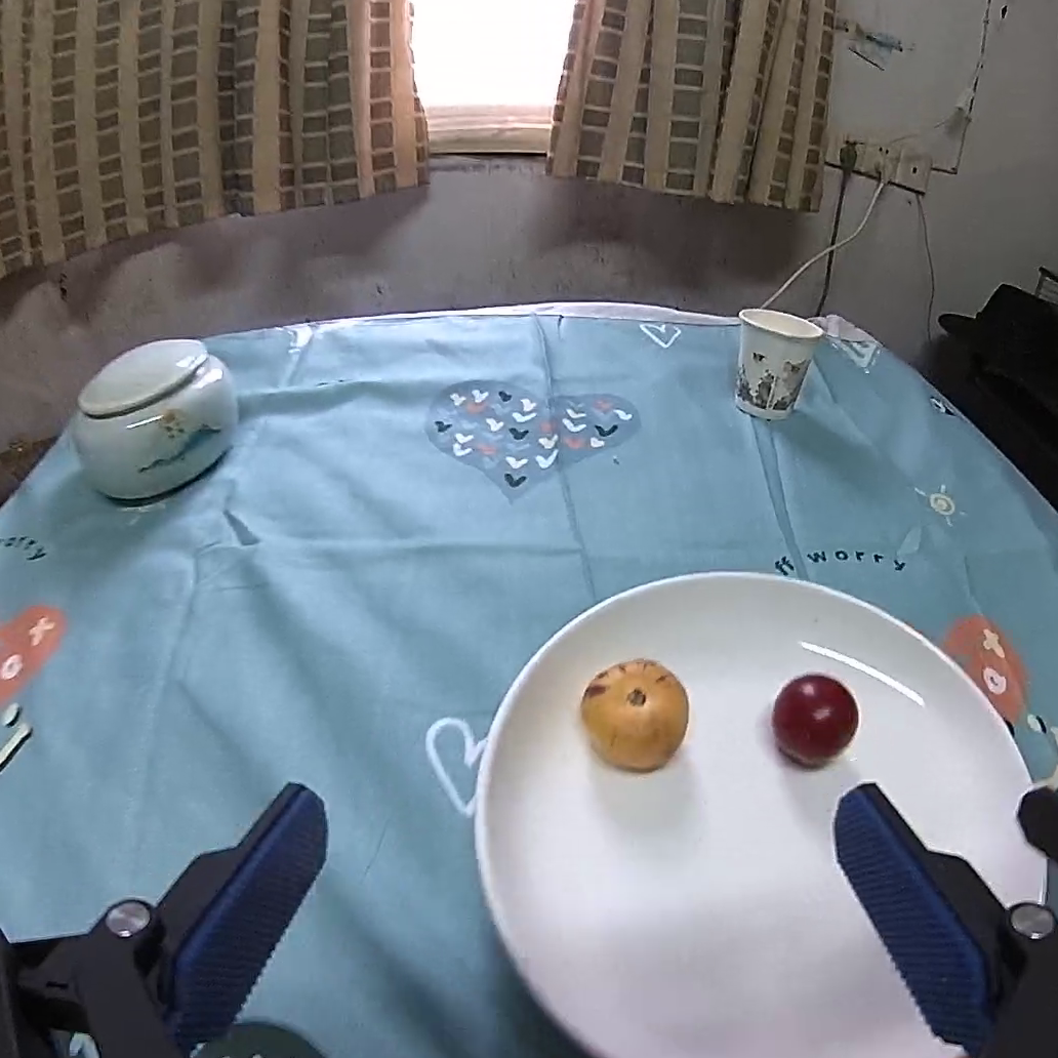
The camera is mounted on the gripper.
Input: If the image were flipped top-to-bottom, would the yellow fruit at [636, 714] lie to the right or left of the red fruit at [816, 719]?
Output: Left.
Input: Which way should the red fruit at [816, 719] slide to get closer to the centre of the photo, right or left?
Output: Left.
